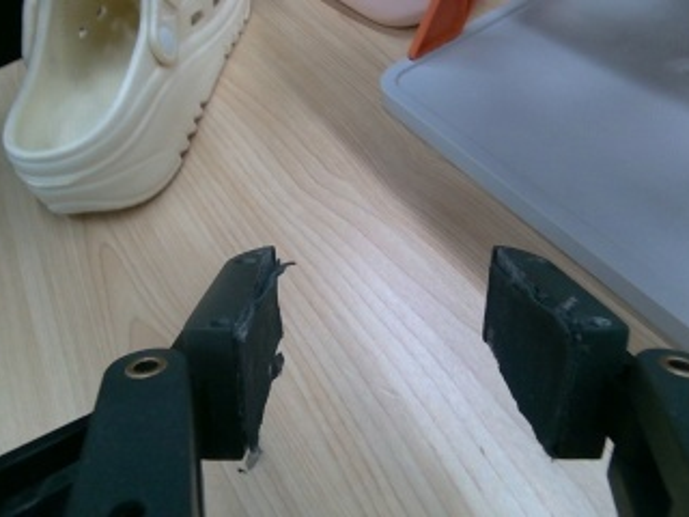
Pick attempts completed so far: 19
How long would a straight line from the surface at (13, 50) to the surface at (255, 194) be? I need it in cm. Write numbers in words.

Thirty-three centimetres

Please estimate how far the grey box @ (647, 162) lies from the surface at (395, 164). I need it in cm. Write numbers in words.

Twelve centimetres

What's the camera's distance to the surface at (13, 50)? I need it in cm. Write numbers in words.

Forty-two centimetres

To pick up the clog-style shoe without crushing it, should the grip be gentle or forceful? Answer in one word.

Gentle

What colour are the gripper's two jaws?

Black

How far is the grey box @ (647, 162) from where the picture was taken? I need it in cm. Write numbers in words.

Twenty-two centimetres

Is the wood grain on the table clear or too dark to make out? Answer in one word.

Clear

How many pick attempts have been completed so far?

So far, 19 pick attempts have been completed.

